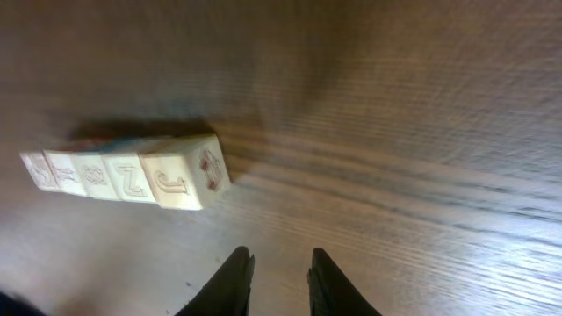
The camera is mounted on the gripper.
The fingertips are 5.6 cm off the table.
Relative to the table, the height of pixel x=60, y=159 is 3.0 cm.
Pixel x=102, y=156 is 3.0 cm above the table.
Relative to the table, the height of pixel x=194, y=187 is 2.7 cm.
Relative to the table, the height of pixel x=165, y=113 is 0.0 cm.
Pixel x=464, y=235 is 0.0 cm above the table.
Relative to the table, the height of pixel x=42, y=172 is 3.0 cm.
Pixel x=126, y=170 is 2.9 cm above the table.
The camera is 12.2 cm above the table.
